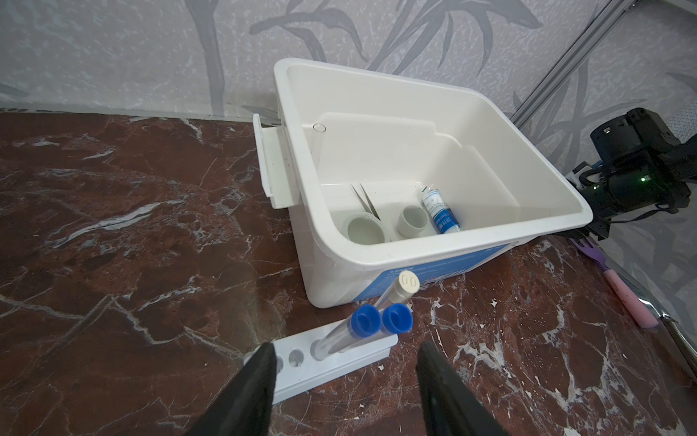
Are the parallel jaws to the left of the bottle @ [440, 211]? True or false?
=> True.
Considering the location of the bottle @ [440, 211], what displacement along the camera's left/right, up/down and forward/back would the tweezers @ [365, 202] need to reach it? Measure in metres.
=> 0.129 metres to the right; 0.014 metres down; 0.006 metres forward.
